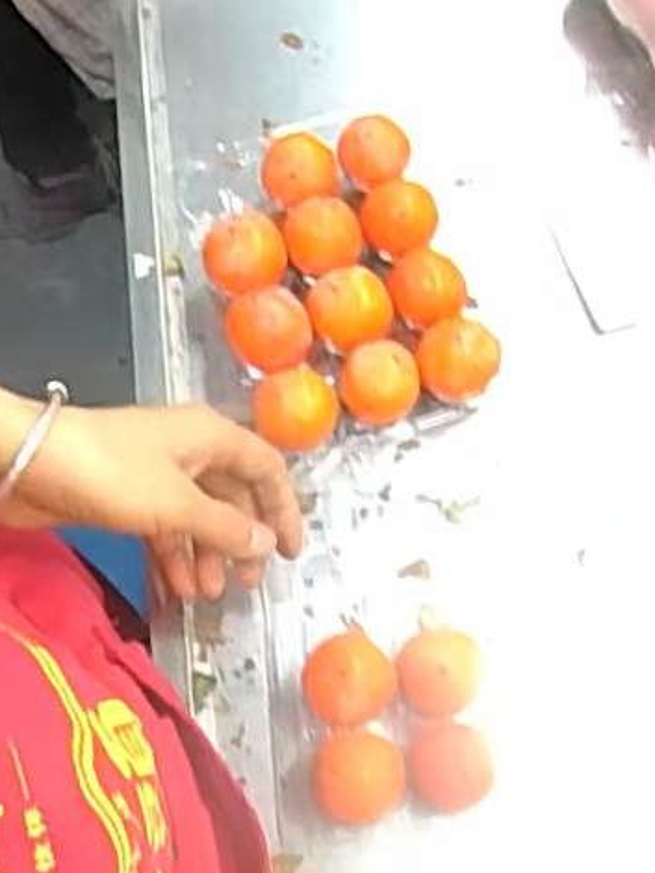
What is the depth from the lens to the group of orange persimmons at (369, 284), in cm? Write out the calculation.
Opposite edges: (294, 129), (392, 427)
Actual size across the view ≈ 17.9 cm
Size in the image = √((392 − 294)² + (427 − 129)²) = 314 px
Focal length ≈ 1070 px
Distance = focal length × actual size ÷ size in the image = 1070 × 17.9 ÷ 314 = 61.0 cm
